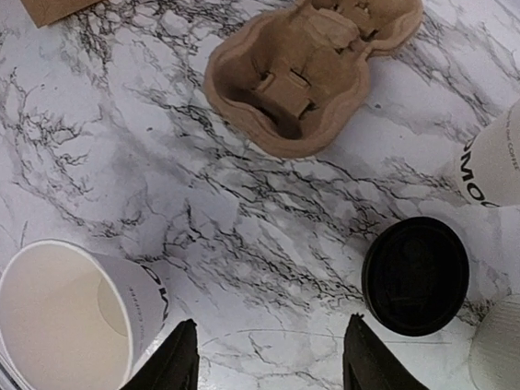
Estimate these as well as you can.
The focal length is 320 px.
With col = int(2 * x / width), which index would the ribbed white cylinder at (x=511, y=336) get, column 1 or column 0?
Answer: column 1
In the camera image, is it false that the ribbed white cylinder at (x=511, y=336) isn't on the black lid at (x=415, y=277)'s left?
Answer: no
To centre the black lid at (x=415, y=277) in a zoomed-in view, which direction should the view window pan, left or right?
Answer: right
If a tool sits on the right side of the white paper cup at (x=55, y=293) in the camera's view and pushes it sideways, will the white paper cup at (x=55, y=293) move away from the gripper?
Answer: yes
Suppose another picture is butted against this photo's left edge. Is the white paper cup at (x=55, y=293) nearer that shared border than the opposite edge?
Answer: yes
